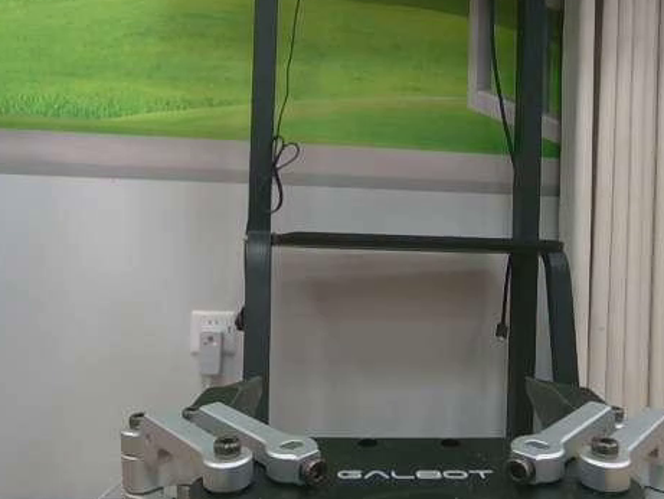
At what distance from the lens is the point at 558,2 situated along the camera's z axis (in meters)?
1.18

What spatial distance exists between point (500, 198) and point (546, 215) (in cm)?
10.9

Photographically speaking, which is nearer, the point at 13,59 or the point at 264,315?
the point at 264,315

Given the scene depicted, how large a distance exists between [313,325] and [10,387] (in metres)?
0.58

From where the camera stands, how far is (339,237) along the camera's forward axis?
850mm

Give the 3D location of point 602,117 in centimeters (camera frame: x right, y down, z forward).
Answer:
(52.3, -25.5, 105.6)

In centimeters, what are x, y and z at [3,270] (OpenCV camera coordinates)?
(-61.3, 4.0, 108.7)

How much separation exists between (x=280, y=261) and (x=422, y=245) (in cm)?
35.8

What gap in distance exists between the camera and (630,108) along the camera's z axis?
1.06 meters

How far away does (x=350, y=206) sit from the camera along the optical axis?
1154mm

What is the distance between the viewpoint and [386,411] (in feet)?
3.82

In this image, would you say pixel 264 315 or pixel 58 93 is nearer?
pixel 264 315

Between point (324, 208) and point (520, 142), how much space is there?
0.41 metres

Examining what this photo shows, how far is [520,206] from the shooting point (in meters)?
1.08

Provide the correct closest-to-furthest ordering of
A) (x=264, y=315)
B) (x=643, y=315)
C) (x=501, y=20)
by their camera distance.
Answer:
1. (x=264, y=315)
2. (x=643, y=315)
3. (x=501, y=20)

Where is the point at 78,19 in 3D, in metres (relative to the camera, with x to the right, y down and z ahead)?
(-0.478, -0.435, 1.098)

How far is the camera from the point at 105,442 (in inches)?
43.48

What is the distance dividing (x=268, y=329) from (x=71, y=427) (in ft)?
1.69

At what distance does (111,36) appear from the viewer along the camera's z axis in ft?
3.62

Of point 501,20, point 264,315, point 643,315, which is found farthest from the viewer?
point 501,20

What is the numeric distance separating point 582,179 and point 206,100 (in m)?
0.75

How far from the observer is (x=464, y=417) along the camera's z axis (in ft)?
3.88
